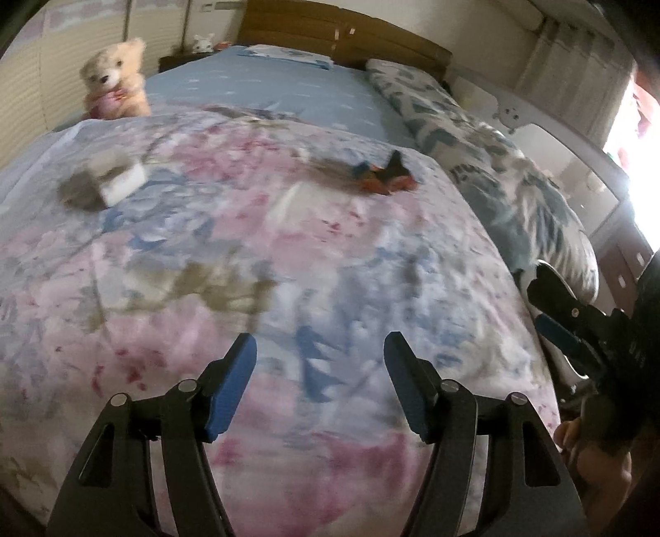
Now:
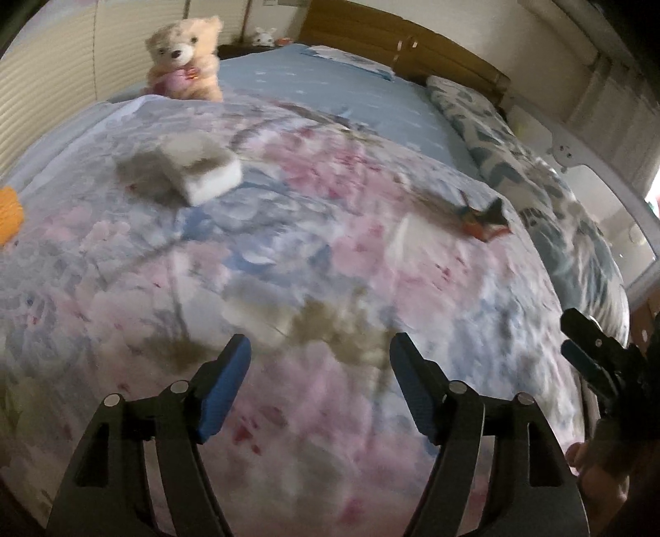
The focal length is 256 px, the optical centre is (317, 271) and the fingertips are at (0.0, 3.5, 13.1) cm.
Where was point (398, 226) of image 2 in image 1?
[285, 193]
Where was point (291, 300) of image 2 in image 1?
[175, 265]
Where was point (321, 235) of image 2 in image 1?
[206, 210]
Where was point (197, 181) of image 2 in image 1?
[108, 186]
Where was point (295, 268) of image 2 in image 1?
[182, 240]
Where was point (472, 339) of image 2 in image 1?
[363, 285]
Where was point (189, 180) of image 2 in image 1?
[103, 187]
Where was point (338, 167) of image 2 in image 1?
[236, 153]
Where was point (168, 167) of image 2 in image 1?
[93, 180]
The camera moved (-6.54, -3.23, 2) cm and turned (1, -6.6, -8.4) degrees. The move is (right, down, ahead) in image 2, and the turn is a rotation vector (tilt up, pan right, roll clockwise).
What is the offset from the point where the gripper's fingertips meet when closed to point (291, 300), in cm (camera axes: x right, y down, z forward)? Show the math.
Match in image 1: (175, 265)
Lens distortion: too large to triangulate
Estimated depth ≈ 15.3 cm
Right of the camera = (x − centre x) × depth / focal length = (291 − 317) × 15.3 / 256 = -1.6 cm
Down from the camera = (y − centre y) × depth / focal length = (300 − 271) × 15.3 / 256 = 1.7 cm
From the fingertips = (right, down, depth) − fingertips = (-1.6, 1.7, 15.3) − (0.0, 3.5, 13.1) = (-1.6, -1.8, 2.2) cm
Between the fingers? no
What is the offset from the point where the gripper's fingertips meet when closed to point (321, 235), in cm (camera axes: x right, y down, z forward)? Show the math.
Match in image 1: (206, 210)
Lens distortion: too large to triangulate
Estimated depth ≈ 19.1 cm
Right of the camera = (x − centre x) × depth / focal length = (321 − 317) × 19.1 / 256 = 0.3 cm
Down from the camera = (y − centre y) × depth / focal length = (235 − 271) × 19.1 / 256 = -2.7 cm
From the fingertips = (right, down, depth) − fingertips = (0.3, -2.7, 19.1) − (0.0, 3.5, 13.1) = (0.3, -6.2, 6.0) cm
Between the fingers? no
